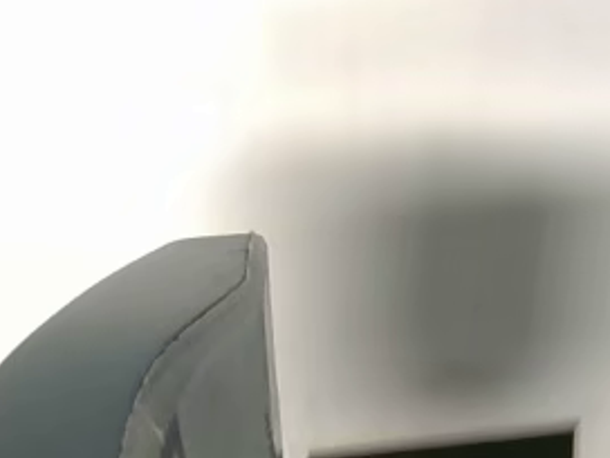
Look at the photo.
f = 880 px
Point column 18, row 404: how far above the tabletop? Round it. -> roughly 19 centimeters
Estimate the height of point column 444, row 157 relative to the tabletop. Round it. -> roughly 0 centimeters
